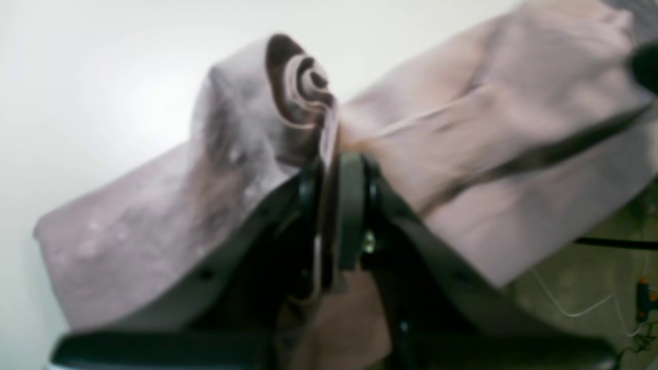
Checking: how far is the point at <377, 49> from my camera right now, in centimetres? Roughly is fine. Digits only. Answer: 19
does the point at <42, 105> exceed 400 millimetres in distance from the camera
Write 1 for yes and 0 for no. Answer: 0
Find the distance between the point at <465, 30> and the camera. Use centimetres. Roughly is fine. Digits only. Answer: 20
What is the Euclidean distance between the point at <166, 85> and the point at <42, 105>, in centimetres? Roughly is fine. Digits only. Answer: 8
